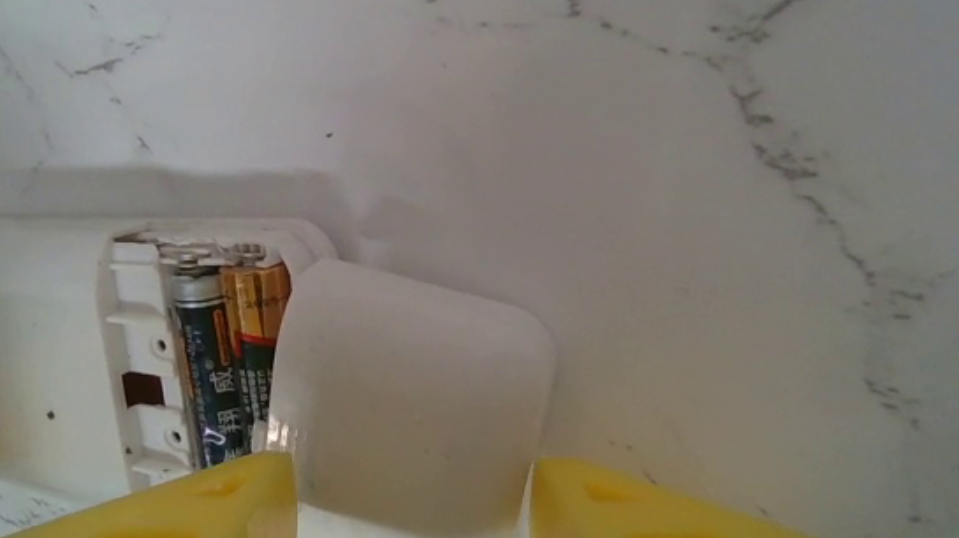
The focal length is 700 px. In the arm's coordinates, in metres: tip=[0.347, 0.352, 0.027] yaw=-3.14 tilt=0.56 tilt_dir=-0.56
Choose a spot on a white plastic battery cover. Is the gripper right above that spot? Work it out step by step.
White plastic battery cover: at (410, 394)
Going straight down, the gripper lands at: (414, 489)
Gap right in the image ≈ -0.001 m
Gap up in the image ≈ 0.013 m
Image right, in the arm's axes = (cos(yaw), sin(yaw)) = (cos(-3.14), sin(-3.14)) = (-1.000, -0.002)
Image up, in the arm's axes = (-sin(yaw), cos(yaw)) = (0.002, -1.000)
Move = gap right × image right + gap up × image up = -0.001 × (-1.000, -0.002) + 0.013 × (0.002, -1.000) = (0.001, -0.013) m
Target = tip + move = (0.347, 0.352) + (0.001, -0.013) = (0.348, 0.339) m
Distance to move = √(0.001² + (-0.013)²) = 0.013 m
Lined up (within 0.02 m)? 0.013 < 0.02, so yes
